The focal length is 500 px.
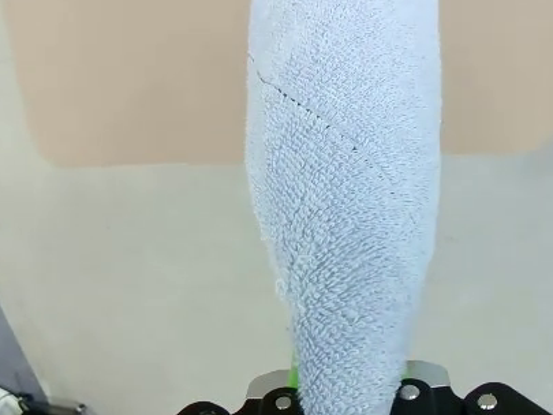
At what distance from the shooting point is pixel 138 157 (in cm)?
53.0

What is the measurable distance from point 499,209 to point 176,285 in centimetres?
114.7

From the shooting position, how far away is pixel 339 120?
4.77 inches

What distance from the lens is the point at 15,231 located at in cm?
170.6

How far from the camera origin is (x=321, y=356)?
11.1 centimetres

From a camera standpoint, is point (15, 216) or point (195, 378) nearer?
point (15, 216)

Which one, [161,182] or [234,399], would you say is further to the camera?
[234,399]

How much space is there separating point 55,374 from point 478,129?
2233 mm

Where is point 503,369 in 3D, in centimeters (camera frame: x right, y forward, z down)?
(95.3, 186.6, 68.9)

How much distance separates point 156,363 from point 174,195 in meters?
0.821

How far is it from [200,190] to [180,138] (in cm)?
104.2

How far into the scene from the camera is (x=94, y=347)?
1967 millimetres

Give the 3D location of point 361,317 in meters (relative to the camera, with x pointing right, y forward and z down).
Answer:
(0.020, 0.112, 0.026)

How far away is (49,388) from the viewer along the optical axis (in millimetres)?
2164

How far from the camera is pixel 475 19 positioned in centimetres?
42.7

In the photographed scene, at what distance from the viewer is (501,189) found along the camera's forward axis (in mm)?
1477

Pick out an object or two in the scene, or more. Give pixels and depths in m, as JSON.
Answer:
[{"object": "lavender-blue towel", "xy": [347, 198], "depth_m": 0.118}]

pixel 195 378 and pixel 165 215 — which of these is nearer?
pixel 165 215
